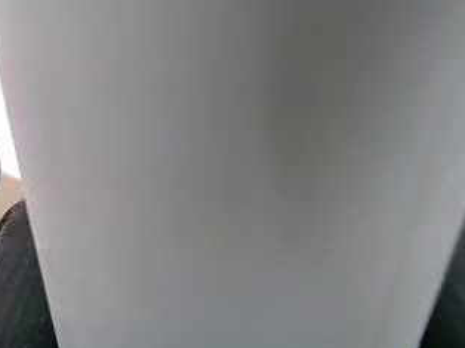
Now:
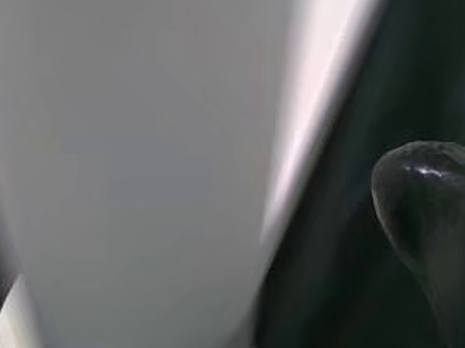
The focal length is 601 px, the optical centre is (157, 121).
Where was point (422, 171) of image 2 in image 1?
on the gripper
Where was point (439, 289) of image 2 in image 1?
on the gripper
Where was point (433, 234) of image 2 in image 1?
on the gripper
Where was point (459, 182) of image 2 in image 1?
on the gripper
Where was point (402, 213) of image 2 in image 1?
on the gripper
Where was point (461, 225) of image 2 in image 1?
on the gripper
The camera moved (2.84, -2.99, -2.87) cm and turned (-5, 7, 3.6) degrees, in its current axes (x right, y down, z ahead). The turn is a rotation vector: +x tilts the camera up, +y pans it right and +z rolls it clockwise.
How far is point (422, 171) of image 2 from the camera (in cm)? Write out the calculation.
Same point in image 1: it moves with the camera, so can't triangulate
Depth ~ 8.7 cm
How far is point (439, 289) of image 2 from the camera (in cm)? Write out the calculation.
Same point in image 1: it moves with the camera, so can't triangulate
Depth ~ 8.1 cm
